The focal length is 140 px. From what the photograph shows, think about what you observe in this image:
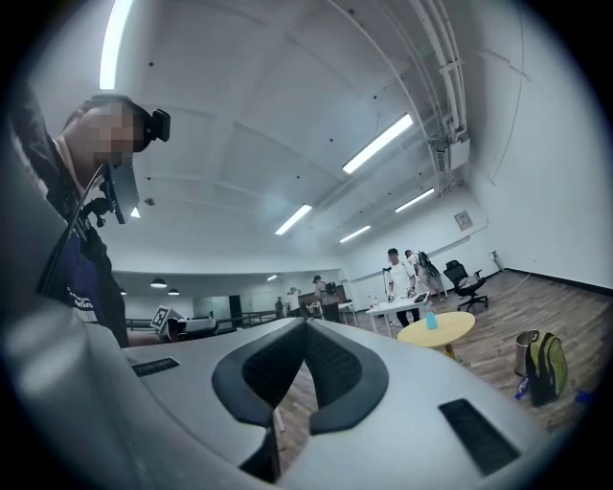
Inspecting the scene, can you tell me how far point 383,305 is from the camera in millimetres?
2218

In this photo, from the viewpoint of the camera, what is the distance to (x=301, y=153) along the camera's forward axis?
109.49 inches

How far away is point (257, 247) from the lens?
4794 mm

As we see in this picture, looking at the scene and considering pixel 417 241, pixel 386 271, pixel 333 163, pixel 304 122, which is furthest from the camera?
pixel 417 241

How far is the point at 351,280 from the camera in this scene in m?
6.830

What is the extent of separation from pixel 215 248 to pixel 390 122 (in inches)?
211.75

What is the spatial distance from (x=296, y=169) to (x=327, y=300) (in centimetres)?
342.9

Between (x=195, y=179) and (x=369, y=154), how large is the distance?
3567mm

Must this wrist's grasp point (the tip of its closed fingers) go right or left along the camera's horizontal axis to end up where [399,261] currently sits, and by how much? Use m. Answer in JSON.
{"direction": "right", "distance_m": 1.825}

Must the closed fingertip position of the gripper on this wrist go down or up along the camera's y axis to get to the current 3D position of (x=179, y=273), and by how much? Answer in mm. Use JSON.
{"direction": "down", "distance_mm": 711}

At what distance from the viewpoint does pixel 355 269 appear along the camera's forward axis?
6.692m

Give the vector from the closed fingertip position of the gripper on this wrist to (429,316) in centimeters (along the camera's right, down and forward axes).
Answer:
(101.8, 52.8, 77.7)

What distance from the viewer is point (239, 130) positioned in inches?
81.65

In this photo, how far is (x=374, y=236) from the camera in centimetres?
605.5

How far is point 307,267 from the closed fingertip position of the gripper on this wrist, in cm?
585.8

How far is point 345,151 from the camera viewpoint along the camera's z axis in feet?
9.361

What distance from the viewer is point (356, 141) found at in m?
2.618

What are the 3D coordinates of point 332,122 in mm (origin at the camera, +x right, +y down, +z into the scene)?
(533, -2284, 2222)

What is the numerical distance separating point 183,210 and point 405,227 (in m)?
7.628

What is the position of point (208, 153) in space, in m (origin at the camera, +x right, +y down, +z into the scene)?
(-1.903, -1.807, 2.284)

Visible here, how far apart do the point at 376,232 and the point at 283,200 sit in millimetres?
4308

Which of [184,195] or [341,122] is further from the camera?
[184,195]

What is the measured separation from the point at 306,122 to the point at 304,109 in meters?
0.238

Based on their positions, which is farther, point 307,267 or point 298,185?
point 307,267

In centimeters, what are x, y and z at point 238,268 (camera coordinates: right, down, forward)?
(-203.1, 73.2, 418.4)

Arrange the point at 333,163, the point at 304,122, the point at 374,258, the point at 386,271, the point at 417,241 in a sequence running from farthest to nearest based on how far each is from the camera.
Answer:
the point at 374,258 > the point at 417,241 > the point at 333,163 > the point at 386,271 > the point at 304,122

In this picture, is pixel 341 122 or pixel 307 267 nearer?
pixel 341 122
